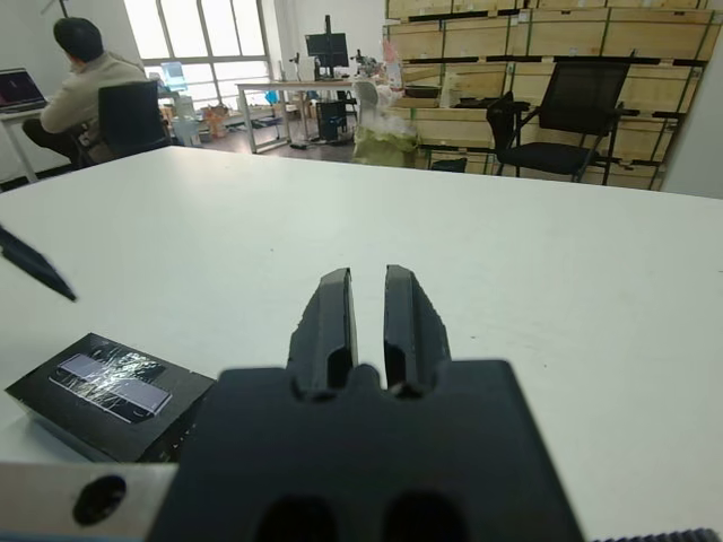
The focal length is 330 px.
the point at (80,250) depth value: 0.39 m
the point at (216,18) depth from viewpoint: 4.13 m
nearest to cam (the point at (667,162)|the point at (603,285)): the point at (603,285)
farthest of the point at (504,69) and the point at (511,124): the point at (504,69)
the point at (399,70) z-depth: 2.73 m
